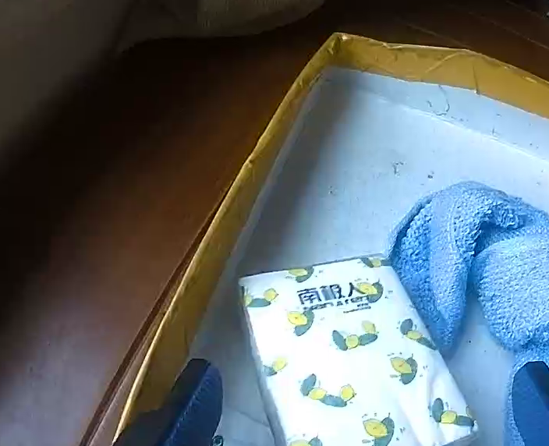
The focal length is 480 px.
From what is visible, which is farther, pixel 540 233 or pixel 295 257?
pixel 295 257

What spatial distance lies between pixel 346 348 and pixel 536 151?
177 millimetres

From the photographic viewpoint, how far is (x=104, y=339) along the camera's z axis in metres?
0.167

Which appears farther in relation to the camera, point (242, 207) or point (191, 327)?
point (242, 207)

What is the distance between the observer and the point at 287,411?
121 millimetres

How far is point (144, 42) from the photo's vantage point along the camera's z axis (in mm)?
272

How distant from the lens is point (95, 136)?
224 mm

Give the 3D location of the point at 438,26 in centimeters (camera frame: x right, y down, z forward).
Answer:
(11.6, -14.6, 31.7)

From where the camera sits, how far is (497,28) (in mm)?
334

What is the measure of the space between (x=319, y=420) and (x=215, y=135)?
15.1 cm

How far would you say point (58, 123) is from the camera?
0.751 feet

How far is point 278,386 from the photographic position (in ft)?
0.416

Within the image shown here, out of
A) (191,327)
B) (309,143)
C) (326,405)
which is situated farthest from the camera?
(309,143)

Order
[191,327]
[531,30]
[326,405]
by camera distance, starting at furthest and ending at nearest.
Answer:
1. [531,30]
2. [191,327]
3. [326,405]

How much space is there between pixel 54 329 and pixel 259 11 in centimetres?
19.1

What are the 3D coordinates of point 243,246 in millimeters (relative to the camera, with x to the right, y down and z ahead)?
(-12, 9, 188)

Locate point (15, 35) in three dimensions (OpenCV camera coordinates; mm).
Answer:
(-109, -75, 165)

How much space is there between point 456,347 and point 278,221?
0.087m

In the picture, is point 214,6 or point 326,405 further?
point 214,6

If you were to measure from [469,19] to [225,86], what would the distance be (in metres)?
0.215

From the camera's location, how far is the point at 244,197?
168 mm

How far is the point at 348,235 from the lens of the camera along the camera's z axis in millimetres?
197
